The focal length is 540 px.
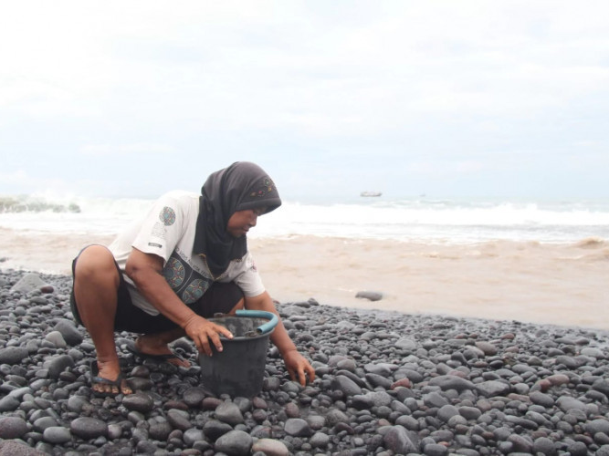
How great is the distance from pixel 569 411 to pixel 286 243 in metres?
9.29

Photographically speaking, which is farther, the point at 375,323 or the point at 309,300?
the point at 309,300

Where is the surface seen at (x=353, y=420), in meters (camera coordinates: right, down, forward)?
(0.25, 0.98, 2.75)

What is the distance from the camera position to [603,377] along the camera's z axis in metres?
3.39

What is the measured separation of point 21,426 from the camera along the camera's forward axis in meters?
2.32

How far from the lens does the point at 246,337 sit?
2685 mm

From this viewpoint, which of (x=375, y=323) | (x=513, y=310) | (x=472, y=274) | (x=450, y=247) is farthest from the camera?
(x=450, y=247)

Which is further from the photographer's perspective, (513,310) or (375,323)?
(513,310)

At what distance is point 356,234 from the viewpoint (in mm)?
14689

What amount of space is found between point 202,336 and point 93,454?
0.67 m

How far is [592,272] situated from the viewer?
26.5 feet

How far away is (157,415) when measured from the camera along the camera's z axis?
258cm

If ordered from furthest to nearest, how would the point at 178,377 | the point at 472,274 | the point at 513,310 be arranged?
the point at 472,274 > the point at 513,310 > the point at 178,377

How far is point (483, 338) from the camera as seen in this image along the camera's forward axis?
4388 millimetres

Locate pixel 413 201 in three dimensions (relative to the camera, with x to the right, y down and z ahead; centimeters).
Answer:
(922, -228, 4596)

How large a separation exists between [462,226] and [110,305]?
17.0 m

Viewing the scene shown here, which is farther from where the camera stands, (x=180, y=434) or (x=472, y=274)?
(x=472, y=274)

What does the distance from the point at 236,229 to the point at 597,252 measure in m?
9.12

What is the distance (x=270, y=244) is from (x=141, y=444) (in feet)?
30.4

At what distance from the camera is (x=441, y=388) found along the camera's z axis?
3165mm

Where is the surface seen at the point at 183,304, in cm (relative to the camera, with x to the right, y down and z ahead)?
(-61, 39, 276)

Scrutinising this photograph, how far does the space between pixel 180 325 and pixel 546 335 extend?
3.46 meters

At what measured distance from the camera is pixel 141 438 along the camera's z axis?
7.85 ft
